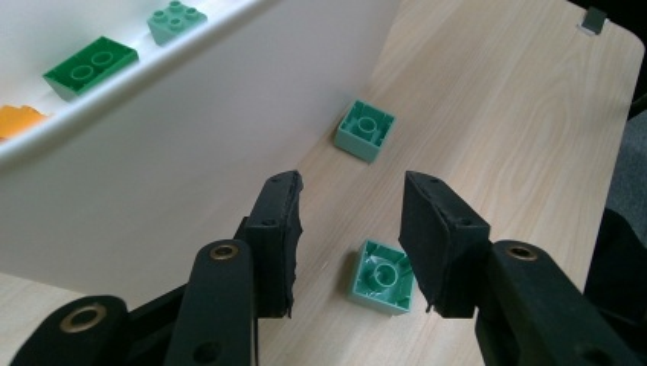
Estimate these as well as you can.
Estimate depth: point (507, 46).
Options: 56.9cm | 99.8cm | 174.9cm | 32.5cm
32.5cm
Give the depth of point (75, 272) relative to the camera.
Options: 9.0cm | 5.4cm
9.0cm
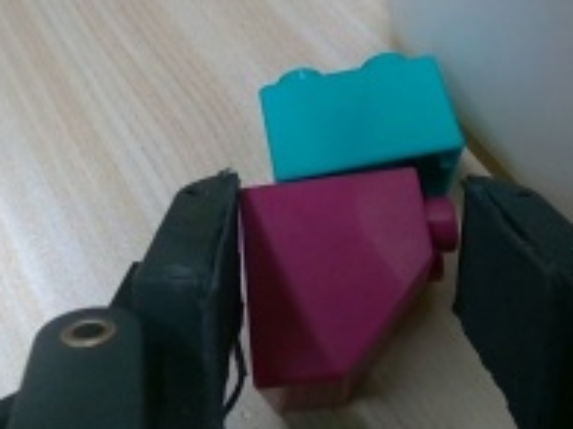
Estimate depth: point (433, 345).
Options: 3.4cm | 23.0cm | 12.2cm | 6.4cm
12.2cm
Give the depth of point (342, 148) relative to the camera.
Options: 9.0cm | 5.1cm | 15.7cm
9.0cm
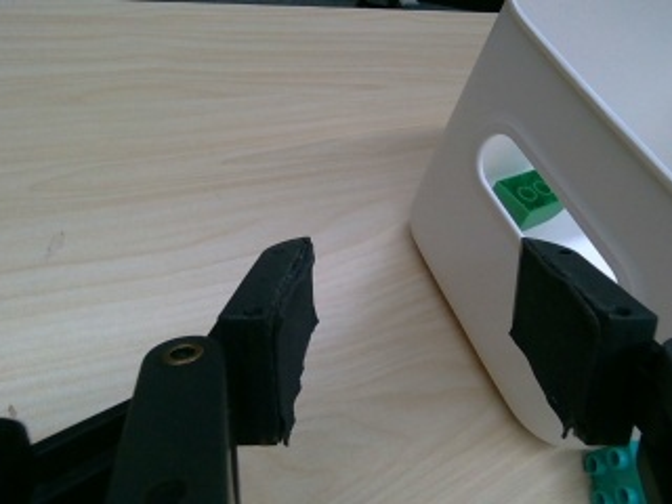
Estimate depth: point (202, 143).
Options: 79.4cm | 48.4cm | 29.5cm | 130.2cm
29.5cm
Give the depth of point (526, 55) relative to the camera.
Options: 9.7cm | 15.9cm | 26.0cm | 42.4cm
15.9cm
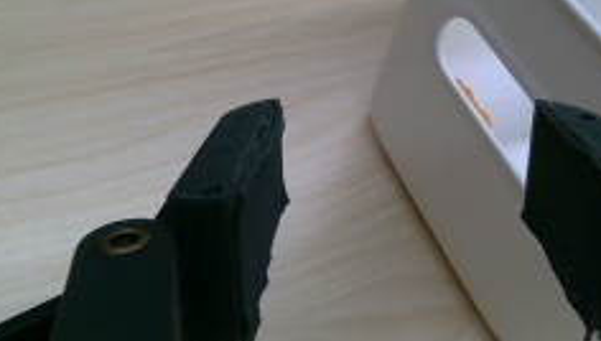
Estimate depth: point (505, 237).
Options: 41.0cm | 58.2cm | 28.8cm | 20.3cm
20.3cm
Give the depth of point (82, 54) relative to the camera.
Options: 41.3cm | 58.8cm | 29.1cm
29.1cm
